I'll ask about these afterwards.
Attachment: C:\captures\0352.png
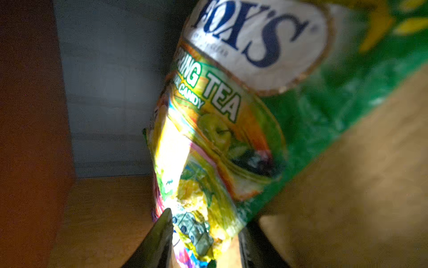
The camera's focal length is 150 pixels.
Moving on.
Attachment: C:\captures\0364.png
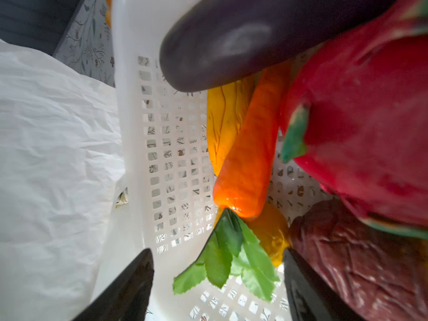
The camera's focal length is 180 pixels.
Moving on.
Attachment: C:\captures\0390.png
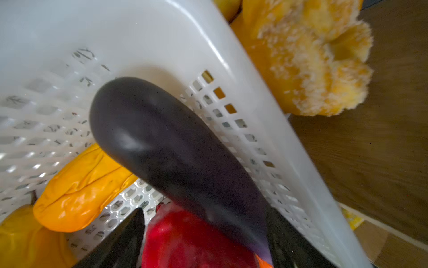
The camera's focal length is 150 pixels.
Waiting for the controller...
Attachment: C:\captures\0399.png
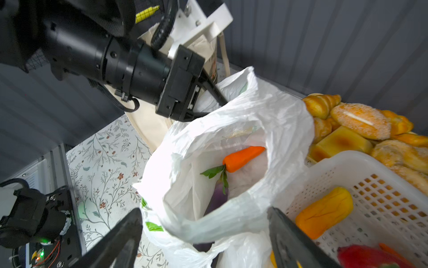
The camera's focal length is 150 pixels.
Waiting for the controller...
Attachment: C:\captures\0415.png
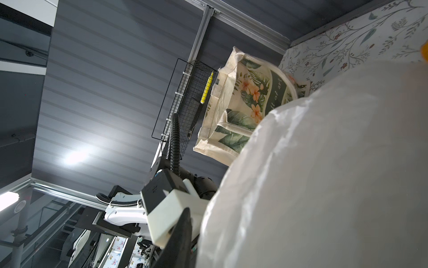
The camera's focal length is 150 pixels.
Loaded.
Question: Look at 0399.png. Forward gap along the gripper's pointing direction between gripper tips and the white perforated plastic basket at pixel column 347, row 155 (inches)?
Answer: 6.3

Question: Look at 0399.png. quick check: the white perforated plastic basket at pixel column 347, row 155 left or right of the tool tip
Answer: right

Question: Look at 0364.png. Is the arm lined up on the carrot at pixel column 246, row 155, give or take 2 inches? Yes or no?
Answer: yes

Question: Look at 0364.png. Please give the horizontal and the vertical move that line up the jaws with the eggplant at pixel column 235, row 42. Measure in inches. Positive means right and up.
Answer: (0.4, 3.8)

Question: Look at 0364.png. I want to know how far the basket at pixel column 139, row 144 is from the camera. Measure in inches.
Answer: 5.9

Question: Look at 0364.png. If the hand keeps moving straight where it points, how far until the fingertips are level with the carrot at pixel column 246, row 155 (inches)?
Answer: 2.0

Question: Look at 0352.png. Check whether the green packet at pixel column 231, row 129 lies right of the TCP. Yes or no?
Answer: yes

